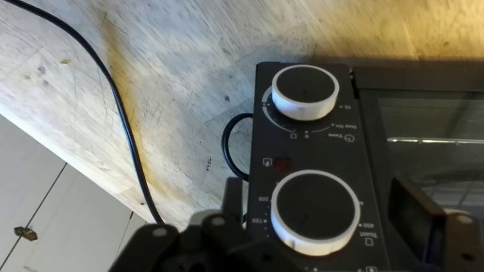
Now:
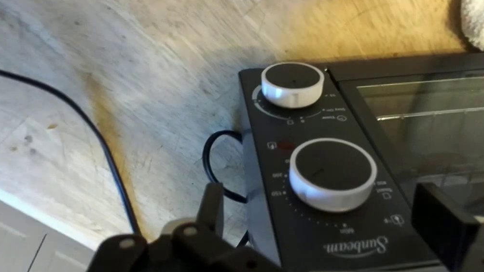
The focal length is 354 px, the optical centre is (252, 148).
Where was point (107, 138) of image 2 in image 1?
[119, 82]
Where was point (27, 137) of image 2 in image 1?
[41, 68]
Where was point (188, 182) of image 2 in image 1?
[196, 139]
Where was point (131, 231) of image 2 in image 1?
[137, 180]
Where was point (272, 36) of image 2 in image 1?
[307, 1]
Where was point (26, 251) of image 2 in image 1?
[56, 162]
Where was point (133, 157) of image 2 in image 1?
[144, 106]
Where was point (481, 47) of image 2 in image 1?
out of view
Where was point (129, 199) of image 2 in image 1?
[136, 146]
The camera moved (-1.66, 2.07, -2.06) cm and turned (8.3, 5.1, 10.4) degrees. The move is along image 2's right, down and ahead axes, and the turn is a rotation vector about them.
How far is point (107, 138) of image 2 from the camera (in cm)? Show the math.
In image 1: (119, 82)
Lens distortion: small
Corrected for the turn = (119, 82) rotated by (-8.3, -5.1, -10.4) degrees = (78, 161)
Shift in x = 78 − 107 = -29 px
Pixels from centre = 78 − 252 = -174 px
Depth = (focal length × move right − pixels from centre × move ahead) ÷ shift = (354 × (-1.66) − (-174) × (-2.06)) ÷ (-29) = (-587.64 − 358.44) ÷ (-29) = -946.08 ÷ (-29) = 32.6 cm
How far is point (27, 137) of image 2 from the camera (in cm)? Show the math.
In image 1: (41, 68)
Lens distortion: small
Corrected for the turn = (41, 68) rotated by (-8.3, -5.1, -10.4) degrees = (-8, 161)
Shift in x = -8 − 27 = -35 px
Pixels from centre = -8 − 252 = -260 px
Depth = (focal length × move right − pixels from centre × move ahead) ÷ shift = (354 × (-1.66) − (-260) × (-2.06)) ÷ (-35) = (-587.64 − 535.6) ÷ (-35) = -1123.24 ÷ (-35) = 32.1 cm
